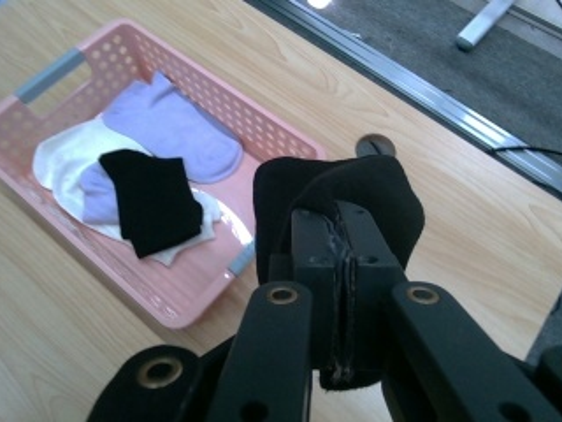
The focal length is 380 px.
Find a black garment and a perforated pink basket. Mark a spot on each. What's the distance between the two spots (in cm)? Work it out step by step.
Black garment: pixel (158, 206), depth ≈ 40.8 cm
Perforated pink basket: pixel (174, 291), depth ≈ 39.3 cm
Difference in the image plane ≈ 9.0 cm
Depth difference = 40.8 − 39.3 = 1.5 cm
Distance = √(difference in the image plane² + depth difference²) = √(9.0² + 1.5²) = 9.1 cm
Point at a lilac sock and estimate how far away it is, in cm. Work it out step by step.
Location: (151, 113)
Edge pixels: (157, 155), (196, 108)
Size in pixels = √((196 − 157)² + (155 − 108)²) = 61 px
Actual size ≈ 7.5 cm
Depth = focal length × actual size / size in pixels = 380 × 7.5 / 61 = 46.7 cm
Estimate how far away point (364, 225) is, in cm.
9.7
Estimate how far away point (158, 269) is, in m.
0.400
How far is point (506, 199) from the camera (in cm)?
44.4
